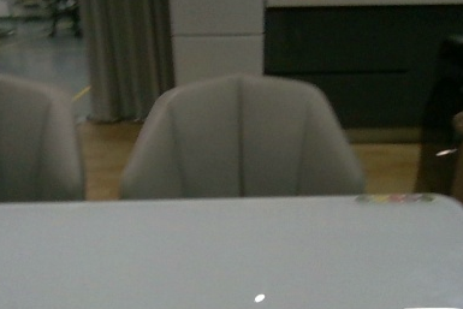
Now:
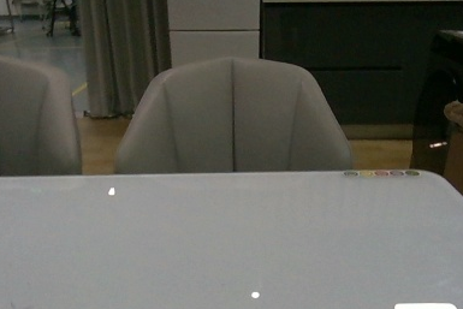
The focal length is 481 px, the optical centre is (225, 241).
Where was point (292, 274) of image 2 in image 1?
out of view
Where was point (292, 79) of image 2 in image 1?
[301, 98]
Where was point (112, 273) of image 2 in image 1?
out of view
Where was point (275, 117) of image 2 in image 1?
[284, 138]
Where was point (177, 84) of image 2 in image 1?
[182, 105]
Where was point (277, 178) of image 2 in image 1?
[286, 204]
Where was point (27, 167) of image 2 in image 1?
[29, 190]
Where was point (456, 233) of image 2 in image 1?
out of view
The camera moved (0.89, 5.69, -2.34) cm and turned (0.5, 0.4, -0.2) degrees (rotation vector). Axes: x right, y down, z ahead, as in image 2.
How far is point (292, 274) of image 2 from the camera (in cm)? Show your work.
Same point in image 1: out of view, so can't triangulate
Estimated depth ≈ 60.6 cm
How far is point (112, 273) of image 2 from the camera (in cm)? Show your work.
Same point in image 1: out of view, so can't triangulate
Estimated depth ≈ 61.6 cm
